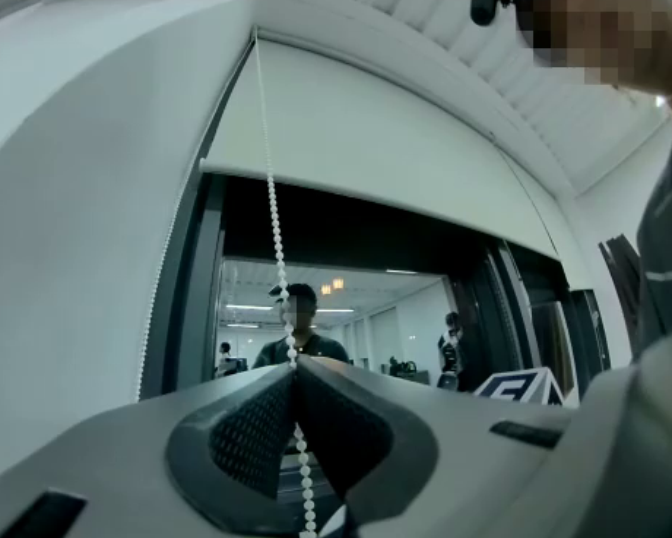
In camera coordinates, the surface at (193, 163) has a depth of 30.2 cm.
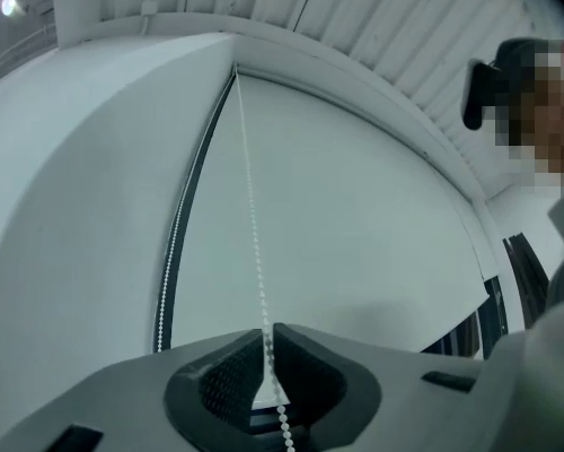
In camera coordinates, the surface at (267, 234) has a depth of 30.4 cm.
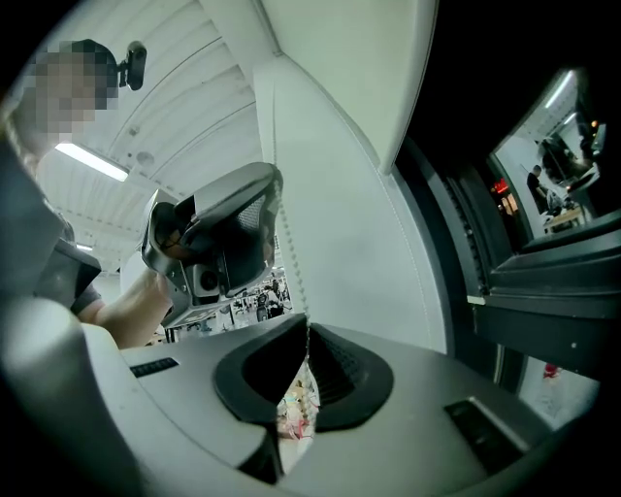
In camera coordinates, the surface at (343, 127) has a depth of 28.0 cm.
